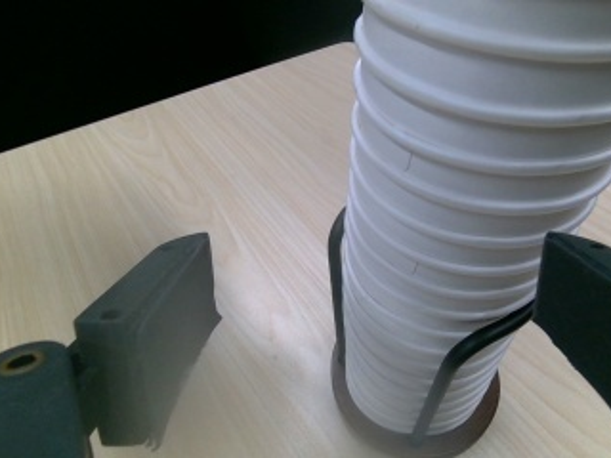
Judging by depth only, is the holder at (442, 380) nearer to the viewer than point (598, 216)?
Yep.
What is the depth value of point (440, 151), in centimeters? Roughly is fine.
11 centimeters, roughly.
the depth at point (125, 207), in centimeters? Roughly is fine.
Point (125, 207) sits about 41 centimeters away.
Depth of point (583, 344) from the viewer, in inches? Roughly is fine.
I'd estimate 3 inches.
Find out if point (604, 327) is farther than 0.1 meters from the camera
Nope.
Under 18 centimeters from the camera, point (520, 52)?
Yep.
